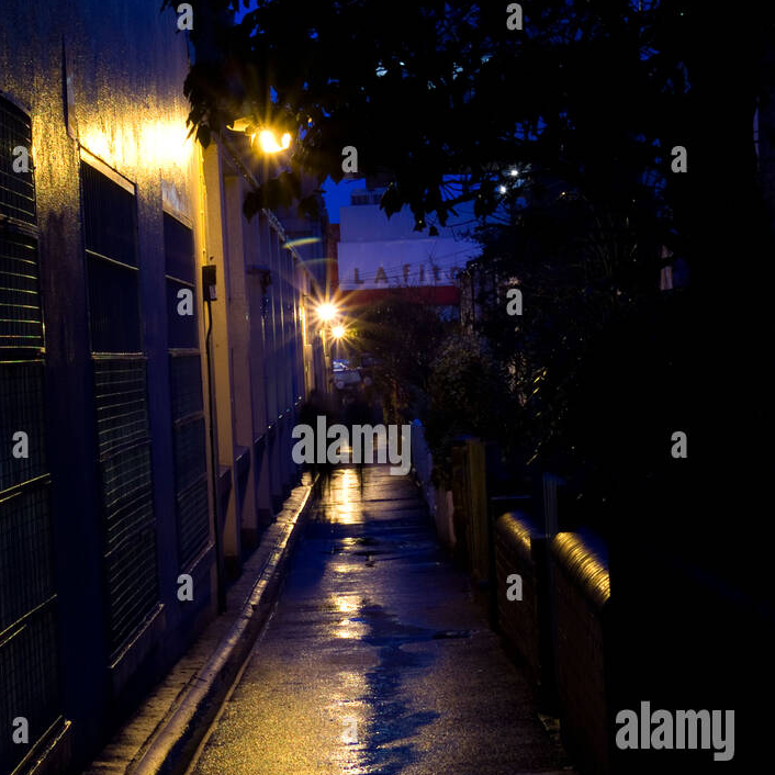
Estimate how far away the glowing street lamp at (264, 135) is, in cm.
953.9
